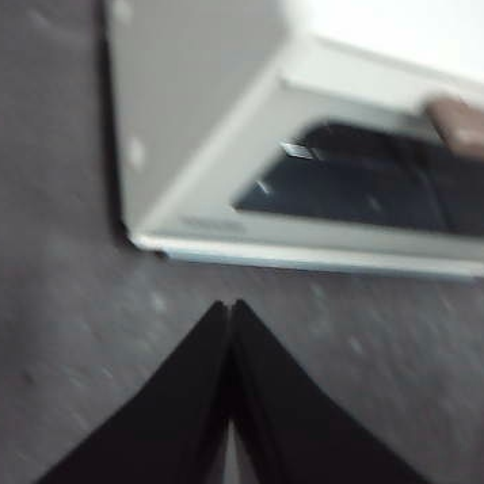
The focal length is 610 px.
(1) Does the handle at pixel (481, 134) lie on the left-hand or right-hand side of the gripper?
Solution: right
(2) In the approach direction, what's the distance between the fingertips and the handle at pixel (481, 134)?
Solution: 15.2 cm
